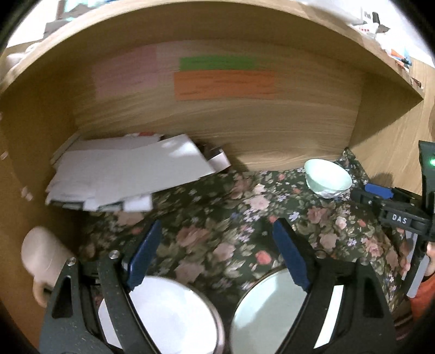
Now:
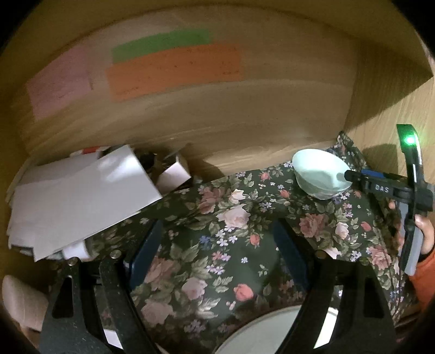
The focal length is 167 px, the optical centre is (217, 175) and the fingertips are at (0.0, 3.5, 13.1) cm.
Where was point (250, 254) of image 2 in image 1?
[269, 229]
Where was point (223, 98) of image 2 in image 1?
[259, 111]
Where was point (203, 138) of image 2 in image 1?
[239, 139]
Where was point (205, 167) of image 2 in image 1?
[236, 163]
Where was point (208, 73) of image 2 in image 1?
[251, 91]
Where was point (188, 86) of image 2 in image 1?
[235, 98]
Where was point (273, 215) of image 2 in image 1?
[287, 204]
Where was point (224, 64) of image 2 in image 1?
[264, 86]
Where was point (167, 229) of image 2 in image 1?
[204, 206]
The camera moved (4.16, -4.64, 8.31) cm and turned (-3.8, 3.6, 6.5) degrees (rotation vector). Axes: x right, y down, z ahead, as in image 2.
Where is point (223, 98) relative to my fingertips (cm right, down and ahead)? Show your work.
In image 1: (259, 111)
Lens distortion: too large to triangulate
Estimated depth ≈ 25.5 cm
Right of the camera ≈ 1.0 cm
Down from the camera ≈ -12.8 cm
From the fingertips = (right, down, depth) - fingertips = (1.0, -12.8, 25.5) - (0.0, 3.5, 13.1) = (1.0, -16.3, 12.4) cm
Would the fingertips close on that exact spot? no
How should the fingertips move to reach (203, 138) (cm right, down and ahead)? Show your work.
In image 1: (239, 139)
Lens distortion: small
Without the rotation = (239, 139) rotated by (3.8, -3.6, -6.5) degrees = (224, 126)
Parallax in x = 224 - 203 = 21 px
Pixels from centre = 224 - 217 = 7 px
Depth = (focal length · move right - pixels from centre · move ahead) / parallax = (167 · 4.16 - 7 · 8.31) / 21 = (694.72 - 58.17) / 21 = 636.55 / 21 = 30.3 cm
Right of the camera ≈ -2.5 cm
Down from the camera ≈ -6.9 cm
From the fingertips = (right, down, depth) - fingertips = (-2.5, -6.9, 30.3) - (0.0, 3.5, 13.1) = (-2.5, -10.4, 17.2) cm
Would the fingertips close on that exact spot? no
